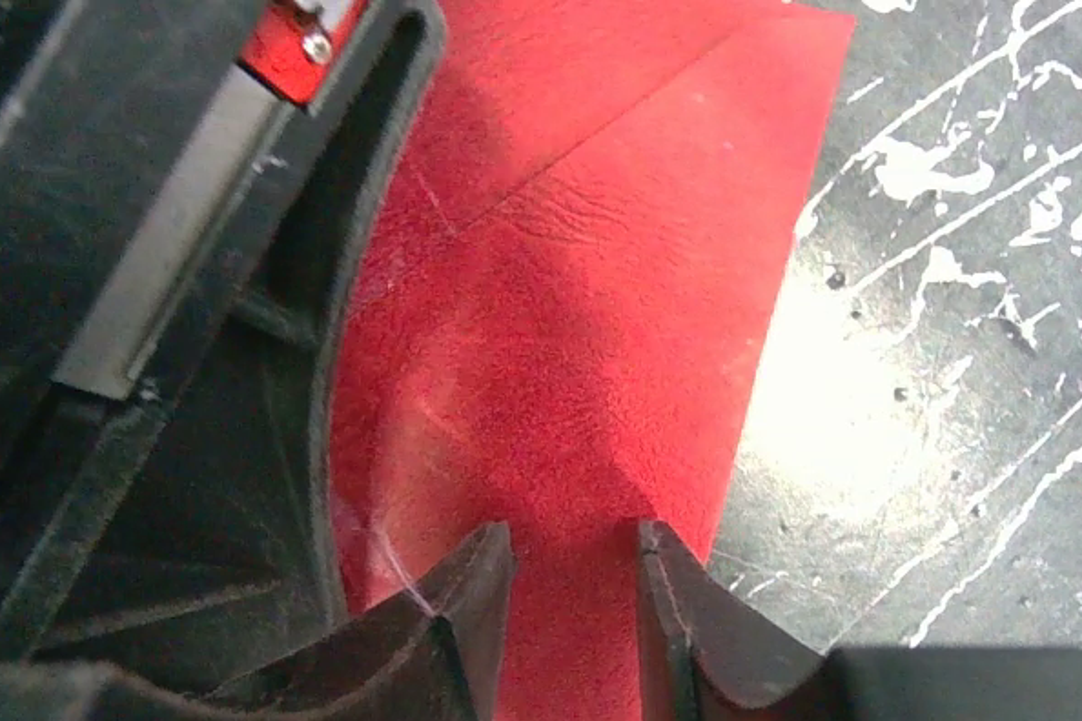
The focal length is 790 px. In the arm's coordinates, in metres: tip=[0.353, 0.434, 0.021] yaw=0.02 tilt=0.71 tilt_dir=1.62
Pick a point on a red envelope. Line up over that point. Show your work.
Red envelope: pixel (602, 365)
Going straight down, the gripper lands at: (567, 534)
Error right in the image ≈ 0.007 m
Error up in the image ≈ 0.032 m
Image right, in the arm's axes = (cos(yaw), sin(yaw)) = (cos(0.02), sin(0.02)) = (1.000, 0.020)
Image up, in the arm's axes = (-sin(yaw), cos(yaw)) = (-0.020, 1.000)
Move = error right × image right + error up × image up = 0.007 × (1.000, 0.020) + 0.032 × (-0.020, 1.000) = (0.006, 0.032) m
New position = tip + move = (0.353, 0.434) + (0.006, 0.032) = (0.359, 0.466) m
Length of the move = √(0.006² + 0.032²) = 0.033 m
Lined up before the move (within 0.02 m)? 0.033 ≥ 0.02, so no
